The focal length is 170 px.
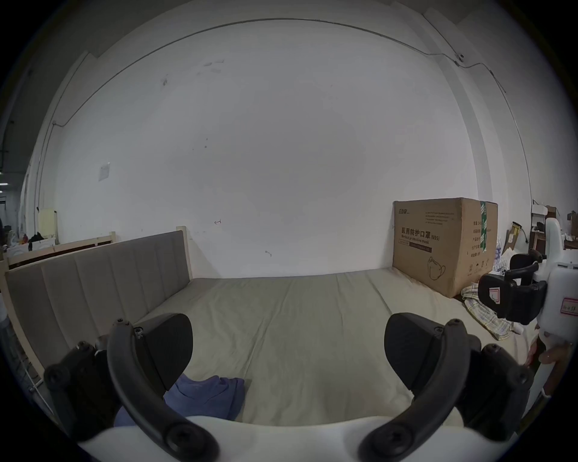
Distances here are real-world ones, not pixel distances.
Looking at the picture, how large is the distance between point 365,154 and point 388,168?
20.9cm

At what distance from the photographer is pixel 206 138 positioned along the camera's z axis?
1.016m

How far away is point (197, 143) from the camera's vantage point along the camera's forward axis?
1017 mm

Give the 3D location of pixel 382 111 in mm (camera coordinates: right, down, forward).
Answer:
(722, -936, 989)

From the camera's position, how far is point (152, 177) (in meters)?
1.031

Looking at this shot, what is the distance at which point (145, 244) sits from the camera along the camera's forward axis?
2.131 ft

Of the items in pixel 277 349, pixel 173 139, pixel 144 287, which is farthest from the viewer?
pixel 173 139

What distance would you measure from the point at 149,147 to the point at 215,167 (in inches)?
28.66

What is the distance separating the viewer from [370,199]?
108.8cm

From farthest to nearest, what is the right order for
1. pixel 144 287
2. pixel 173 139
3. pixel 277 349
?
pixel 173 139 > pixel 144 287 > pixel 277 349

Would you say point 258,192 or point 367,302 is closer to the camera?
point 367,302

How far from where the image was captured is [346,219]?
1.103 m

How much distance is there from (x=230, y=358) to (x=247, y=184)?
0.961 metres

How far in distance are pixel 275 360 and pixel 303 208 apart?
87.1 centimetres

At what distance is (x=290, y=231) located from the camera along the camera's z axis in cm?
110.4

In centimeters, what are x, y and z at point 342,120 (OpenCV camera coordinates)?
(37.7, -78.7, 101.0)

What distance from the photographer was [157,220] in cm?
107.0

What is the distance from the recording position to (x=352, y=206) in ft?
3.585

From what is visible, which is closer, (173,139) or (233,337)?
(233,337)

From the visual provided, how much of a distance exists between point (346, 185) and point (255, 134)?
2.311ft

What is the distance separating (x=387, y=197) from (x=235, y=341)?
123.8 centimetres

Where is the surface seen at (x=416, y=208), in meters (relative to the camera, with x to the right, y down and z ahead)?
(0.788, -0.146, 0.866)
